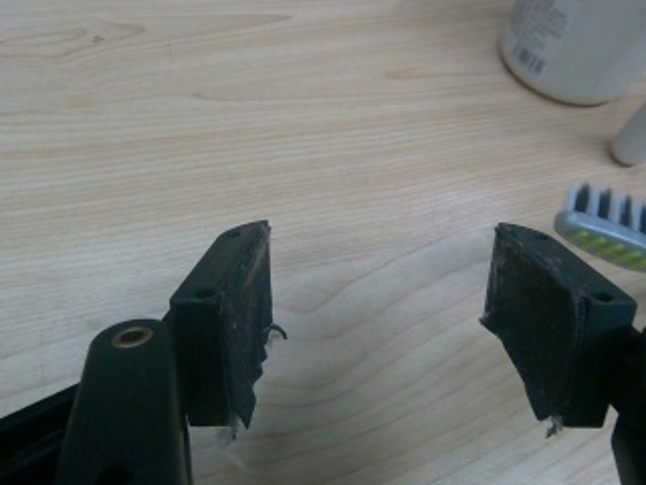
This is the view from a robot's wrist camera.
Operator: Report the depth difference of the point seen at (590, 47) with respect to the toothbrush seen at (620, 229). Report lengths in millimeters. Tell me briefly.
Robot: 89 mm behind.
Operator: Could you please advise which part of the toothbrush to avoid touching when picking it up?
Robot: The bristles; hold the handle instead.
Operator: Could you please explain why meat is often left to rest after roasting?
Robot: Resting helps the meat keep its juices when it is sliced.
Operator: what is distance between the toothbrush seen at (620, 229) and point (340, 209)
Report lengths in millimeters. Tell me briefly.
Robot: Approximately 96 mm.
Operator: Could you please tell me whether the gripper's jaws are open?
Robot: Yes, they are open.
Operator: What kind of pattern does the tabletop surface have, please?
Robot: Light wood grain
